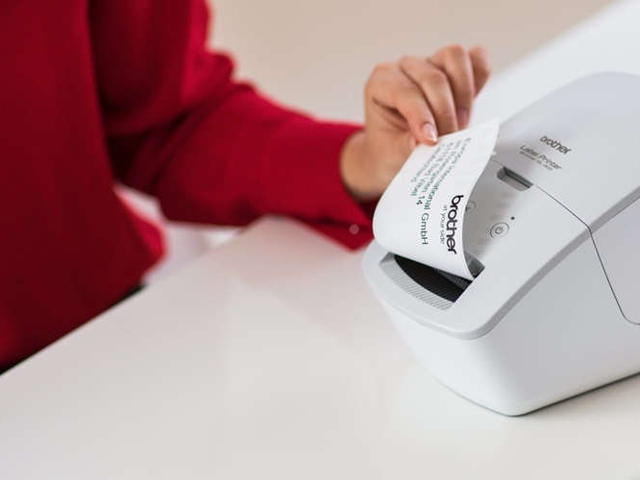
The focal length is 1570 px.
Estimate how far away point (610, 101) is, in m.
0.890
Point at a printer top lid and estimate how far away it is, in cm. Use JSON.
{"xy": [603, 142], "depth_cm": 86.0}
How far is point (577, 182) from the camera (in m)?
0.844
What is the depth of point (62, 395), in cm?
95.7
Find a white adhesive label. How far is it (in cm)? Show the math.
Pixel: (434, 201)
Opposite edges: (409, 257), (489, 120)
Size in pixels = sqrt((489 - 409)**2 + (257 - 120)**2) = 159 px
Actual size ~ 8.7 cm
Distance = focal length * actual size / size in pixels = 1570 * 8.7 / 159 = 85.9 cm
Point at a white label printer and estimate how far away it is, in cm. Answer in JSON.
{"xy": [578, 252], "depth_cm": 82.6}
